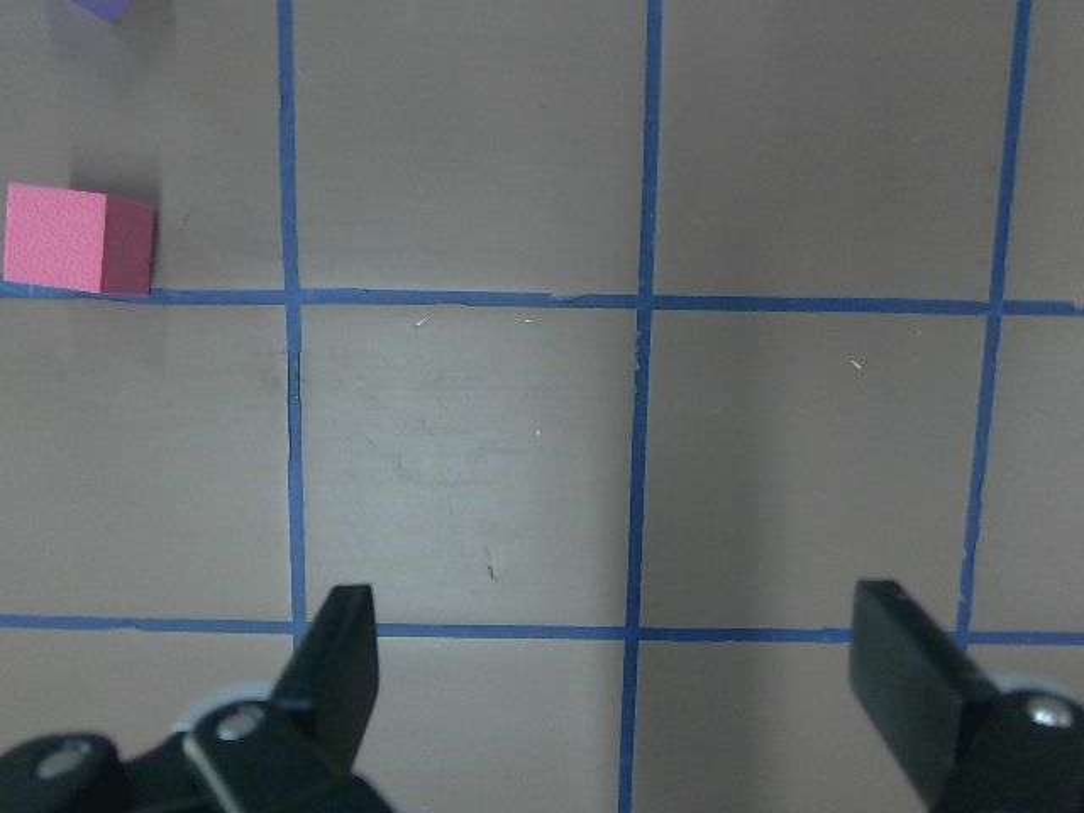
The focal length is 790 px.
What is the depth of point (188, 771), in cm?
9.3
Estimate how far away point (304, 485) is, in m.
0.556
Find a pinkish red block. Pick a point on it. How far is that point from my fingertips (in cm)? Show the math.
Where the fingertips would meet: at (613, 596), depth ≈ 15.9 cm
Pinkish red block: at (78, 237), depth ≈ 47.2 cm
Forward = object depth - fingertip depth = 47.2 - 15.9 = 31.3 cm
Right of the fingertips ≈ -29.7 cm
Down from the fingertips ≈ -13.8 cm
Distance = √(forward² + right² + down²) = √(31.3² + (-29.7)² + (-13.8)²) = 45.3 cm
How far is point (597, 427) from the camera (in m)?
0.552
